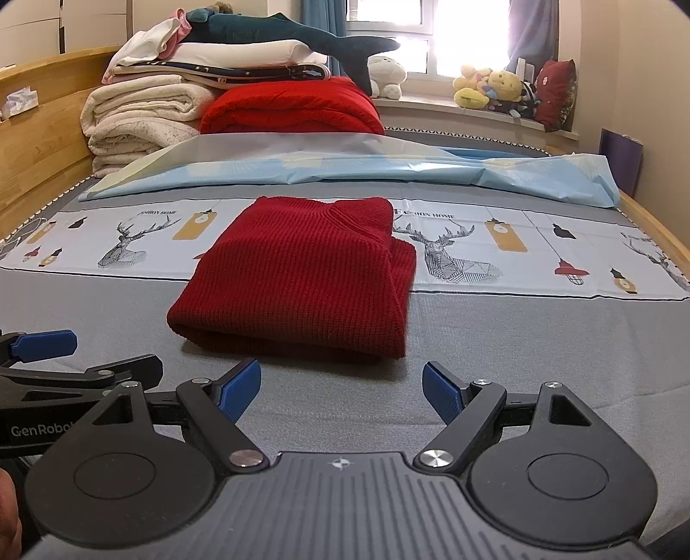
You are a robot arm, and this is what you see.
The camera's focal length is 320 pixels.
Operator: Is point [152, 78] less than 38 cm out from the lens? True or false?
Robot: false
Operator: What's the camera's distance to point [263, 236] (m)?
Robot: 0.367 m.
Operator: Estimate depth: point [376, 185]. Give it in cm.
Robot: It's roughly 76.2 cm from the lens.
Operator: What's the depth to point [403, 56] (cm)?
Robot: Somewhere near 179.2 cm.
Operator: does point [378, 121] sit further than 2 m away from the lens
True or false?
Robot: false
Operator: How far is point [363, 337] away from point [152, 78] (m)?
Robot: Looks like 1.183 m.
